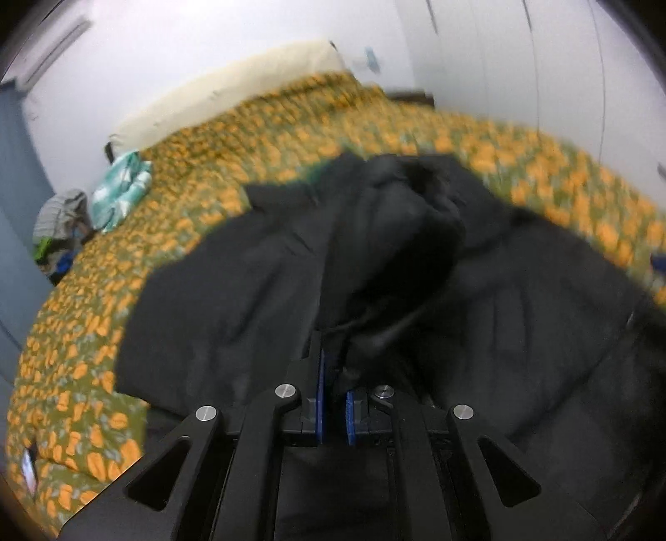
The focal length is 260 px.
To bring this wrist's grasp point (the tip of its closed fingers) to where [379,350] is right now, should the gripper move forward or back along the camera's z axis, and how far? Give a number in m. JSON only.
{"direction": "back", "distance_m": 0.034}

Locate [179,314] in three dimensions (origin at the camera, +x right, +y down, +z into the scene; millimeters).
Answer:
(-149, 39, 220)

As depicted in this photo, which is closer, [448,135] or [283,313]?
[283,313]

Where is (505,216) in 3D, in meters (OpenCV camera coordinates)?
(0.196, -0.066, 0.234)

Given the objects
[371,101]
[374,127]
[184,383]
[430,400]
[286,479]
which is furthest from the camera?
[371,101]

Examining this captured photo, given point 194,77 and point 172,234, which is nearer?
point 172,234

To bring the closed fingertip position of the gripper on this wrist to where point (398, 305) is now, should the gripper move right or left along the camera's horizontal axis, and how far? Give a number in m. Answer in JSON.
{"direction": "right", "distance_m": 0.027}

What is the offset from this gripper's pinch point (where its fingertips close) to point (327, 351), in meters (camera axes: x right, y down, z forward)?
(-0.001, -0.004, -0.029)

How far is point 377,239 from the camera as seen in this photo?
0.284 ft

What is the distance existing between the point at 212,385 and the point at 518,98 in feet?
5.416

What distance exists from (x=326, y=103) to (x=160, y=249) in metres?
0.992

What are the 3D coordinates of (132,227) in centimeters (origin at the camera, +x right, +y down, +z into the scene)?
(-70.1, -17.0, 70.0)

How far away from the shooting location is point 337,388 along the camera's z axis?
93 mm

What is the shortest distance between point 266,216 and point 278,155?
48.7 cm

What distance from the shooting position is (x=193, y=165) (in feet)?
3.141

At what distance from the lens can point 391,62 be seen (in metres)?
1.356

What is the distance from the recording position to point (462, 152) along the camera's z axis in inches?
16.78

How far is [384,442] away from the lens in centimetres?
6.7

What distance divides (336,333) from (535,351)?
144 millimetres

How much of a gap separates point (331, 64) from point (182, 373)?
1.688 m

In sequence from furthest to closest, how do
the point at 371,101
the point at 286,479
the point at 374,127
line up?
the point at 371,101
the point at 374,127
the point at 286,479

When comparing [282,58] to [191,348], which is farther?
[282,58]

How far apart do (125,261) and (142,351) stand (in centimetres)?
44.4

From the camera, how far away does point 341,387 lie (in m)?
0.092

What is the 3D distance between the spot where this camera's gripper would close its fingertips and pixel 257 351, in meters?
0.077

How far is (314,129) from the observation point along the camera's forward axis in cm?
86.1

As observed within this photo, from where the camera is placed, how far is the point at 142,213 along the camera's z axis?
76.8cm
